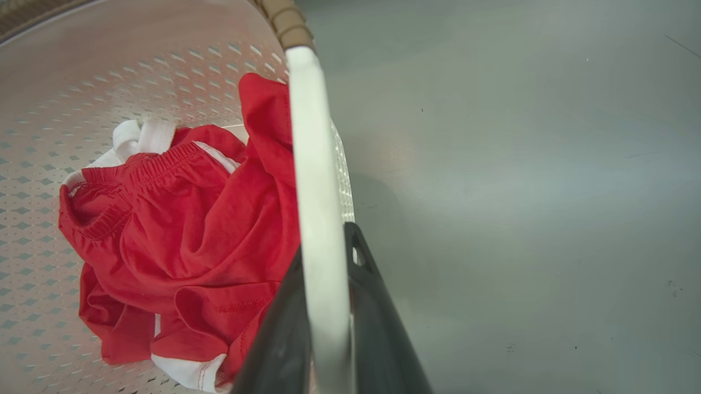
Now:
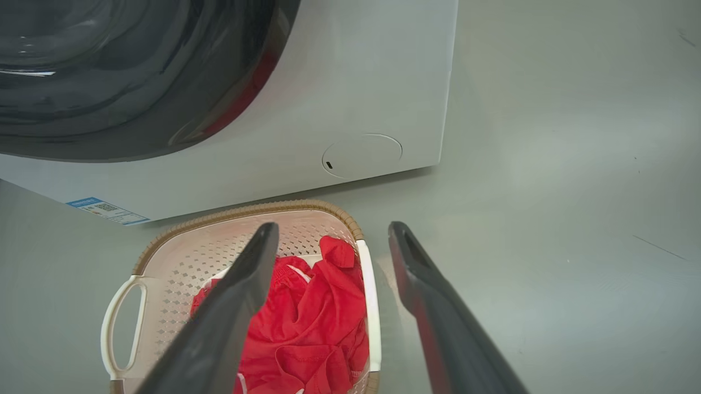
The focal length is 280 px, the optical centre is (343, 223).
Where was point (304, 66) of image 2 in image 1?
out of view
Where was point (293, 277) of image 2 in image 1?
[201, 164]
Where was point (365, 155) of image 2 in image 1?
out of view
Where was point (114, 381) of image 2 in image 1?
out of view
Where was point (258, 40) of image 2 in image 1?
out of view
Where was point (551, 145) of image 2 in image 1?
out of view
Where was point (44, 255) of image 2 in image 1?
out of view
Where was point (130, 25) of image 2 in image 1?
out of view
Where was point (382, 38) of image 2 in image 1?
out of view
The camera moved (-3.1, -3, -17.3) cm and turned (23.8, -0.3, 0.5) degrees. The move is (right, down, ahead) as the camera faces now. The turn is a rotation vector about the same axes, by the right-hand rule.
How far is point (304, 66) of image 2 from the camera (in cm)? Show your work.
Match in image 1: out of view, so can't triangulate
Depth ≈ 26.2 cm
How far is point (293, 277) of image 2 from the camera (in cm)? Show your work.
Match in image 1: (201, 164)
Lens distortion: small
Without the rotation = (201, 164) rotated by (-23.8, 0.3, -0.5) degrees = (203, 283)
Disparity in x = 203 - 293 = -90 px
Pixels from centre = 203 - 343 = -140 px
Depth = (focal length * move right - pixels from centre * move ahead) / disparity = (280 * (-3.1) - (-140) * (-17.3)) / (-90) = (-868 - 2422) / (-90) = -3290 / (-90) = 36.6 cm
